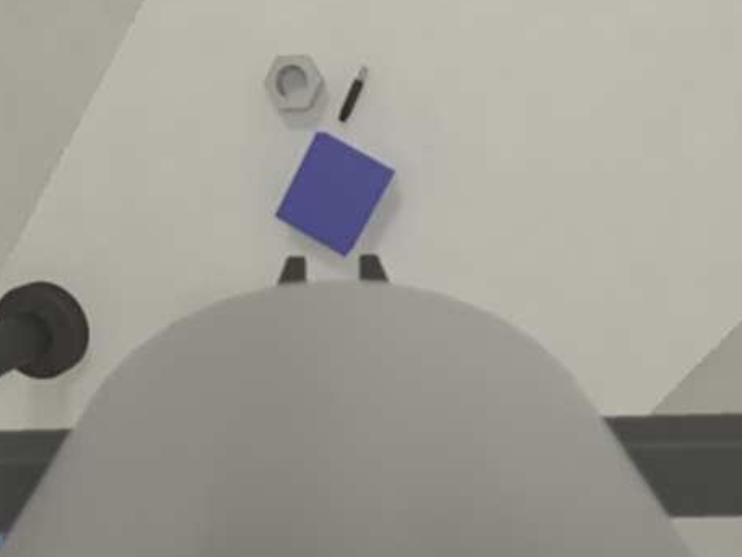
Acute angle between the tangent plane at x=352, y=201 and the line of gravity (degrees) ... 90°
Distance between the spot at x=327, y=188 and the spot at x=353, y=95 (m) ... 0.073 m
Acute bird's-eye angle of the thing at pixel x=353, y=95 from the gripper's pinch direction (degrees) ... 64°
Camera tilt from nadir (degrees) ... 16°
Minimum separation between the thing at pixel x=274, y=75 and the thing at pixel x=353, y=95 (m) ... 0.020 m
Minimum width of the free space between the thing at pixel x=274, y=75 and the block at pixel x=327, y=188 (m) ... 0.020 m
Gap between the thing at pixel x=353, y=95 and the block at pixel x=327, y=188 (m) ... 0.013 m
